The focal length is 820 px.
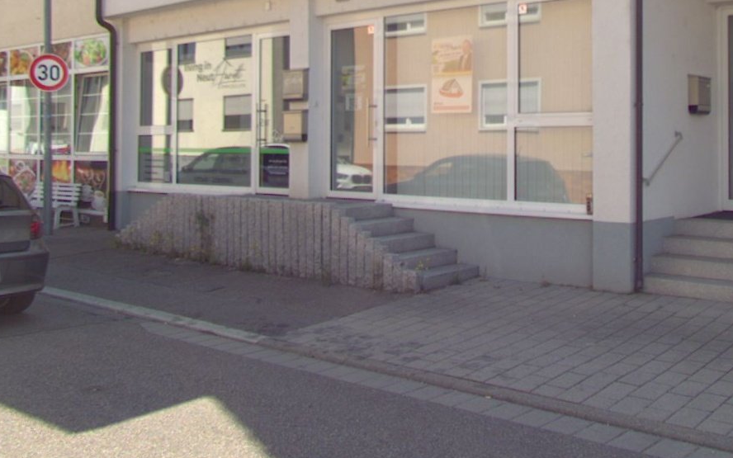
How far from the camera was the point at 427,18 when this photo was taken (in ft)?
32.5

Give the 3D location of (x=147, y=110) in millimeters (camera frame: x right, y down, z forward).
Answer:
(-3650, -1958, 14054)

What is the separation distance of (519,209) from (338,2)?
11.7ft

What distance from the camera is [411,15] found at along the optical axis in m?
9.63

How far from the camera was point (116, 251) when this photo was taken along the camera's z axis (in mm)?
12075

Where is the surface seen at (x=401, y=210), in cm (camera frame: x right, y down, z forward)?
(42, -23, 976)

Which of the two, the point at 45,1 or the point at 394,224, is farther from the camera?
the point at 45,1

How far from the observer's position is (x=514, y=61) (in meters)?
8.66

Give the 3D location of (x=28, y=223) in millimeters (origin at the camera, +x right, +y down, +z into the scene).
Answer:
(-2917, -74, 7520)

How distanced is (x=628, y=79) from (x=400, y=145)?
11.5 ft

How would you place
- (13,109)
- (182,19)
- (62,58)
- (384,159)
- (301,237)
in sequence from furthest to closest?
(13,109) > (62,58) > (182,19) > (384,159) > (301,237)

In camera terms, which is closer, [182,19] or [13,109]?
[182,19]

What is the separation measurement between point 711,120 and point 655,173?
1585 mm

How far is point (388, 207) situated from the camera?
9.96 meters

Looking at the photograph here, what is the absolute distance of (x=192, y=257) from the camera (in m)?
10.8

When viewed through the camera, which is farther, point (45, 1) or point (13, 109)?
point (13, 109)

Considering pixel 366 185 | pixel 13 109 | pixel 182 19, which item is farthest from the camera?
pixel 13 109

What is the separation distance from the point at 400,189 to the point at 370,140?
146cm

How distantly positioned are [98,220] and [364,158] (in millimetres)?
5485

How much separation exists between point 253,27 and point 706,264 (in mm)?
6773

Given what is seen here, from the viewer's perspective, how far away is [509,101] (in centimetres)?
917

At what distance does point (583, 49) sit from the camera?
8.36m

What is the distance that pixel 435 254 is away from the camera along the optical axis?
9326 mm
